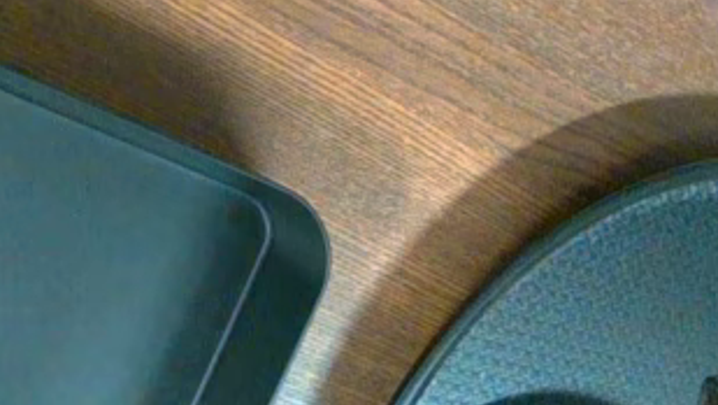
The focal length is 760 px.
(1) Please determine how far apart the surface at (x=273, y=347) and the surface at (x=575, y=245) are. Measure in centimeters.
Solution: I get 13.1 cm.
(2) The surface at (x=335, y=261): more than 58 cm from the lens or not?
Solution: no
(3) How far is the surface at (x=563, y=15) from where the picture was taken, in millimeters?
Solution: The surface at (x=563, y=15) sits about 295 mm away.
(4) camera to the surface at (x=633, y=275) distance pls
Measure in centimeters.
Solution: Approximately 32.2 cm.
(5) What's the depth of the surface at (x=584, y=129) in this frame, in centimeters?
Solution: Approximately 30.8 cm.
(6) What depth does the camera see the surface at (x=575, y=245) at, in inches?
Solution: It's roughly 12.1 in from the lens.
